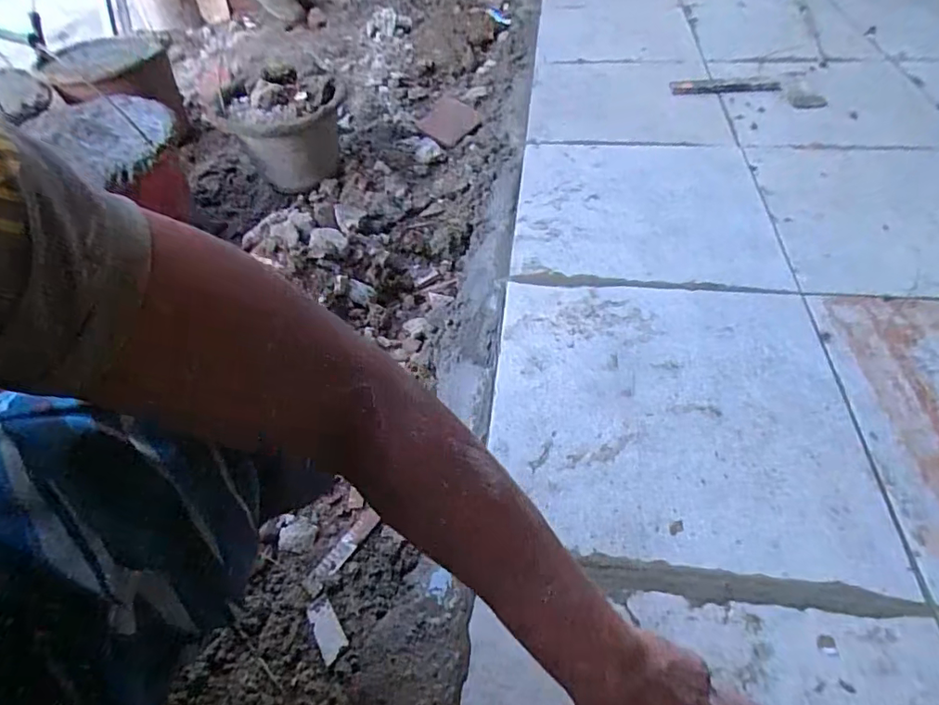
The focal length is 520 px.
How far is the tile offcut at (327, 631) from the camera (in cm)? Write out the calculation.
Endpoints: (314, 600), (337, 657)
Real span ~ 6.3 cm
Span in the image = sqrt((337 - 314)**2 + (657 - 600)**2) = 61 px
Depth = focal length * real span / span in the image = 520 * 6.3 / 61 = 53.7 cm
